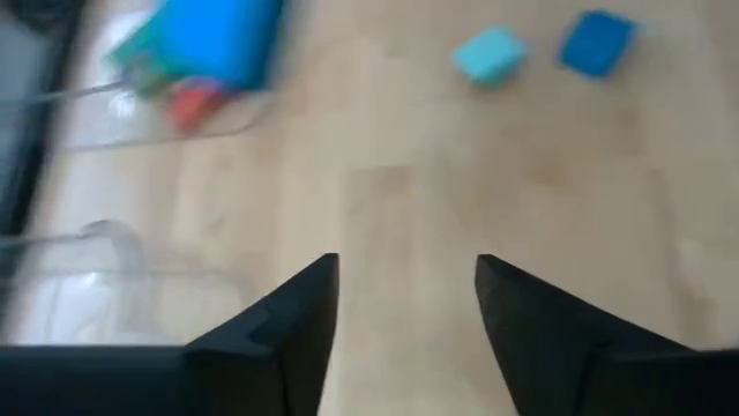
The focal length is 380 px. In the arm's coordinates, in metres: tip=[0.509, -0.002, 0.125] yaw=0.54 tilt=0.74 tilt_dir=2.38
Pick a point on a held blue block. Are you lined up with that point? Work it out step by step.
Held blue block: pixel (221, 41)
Going straight down, the gripper lands at: (440, 315)
Offset right in the image ≈ -0.155 m
Offset up in the image ≈ 0.212 m
Image right, in the arm's axes = (cos(yaw), sin(yaw)) = (cos(0.54), sin(0.54)) = (0.858, 0.514)
Image up, in the arm's axes = (-sin(yaw), cos(yaw)) = (-0.514, 0.858)
Move = offset right × image right + offset up × image up = -0.155 × (0.858, 0.514) + 0.212 × (-0.514, 0.858) = (-0.242, 0.102) m
Goal = tip + move = (0.509, -0.002) + (-0.242, 0.102) = (0.267, 0.100) m
Length of the move = √((-0.242)² + 0.102²) = 0.263 m
Lined up (within 0.02 m)? 0.263 ≥ 0.02, so no
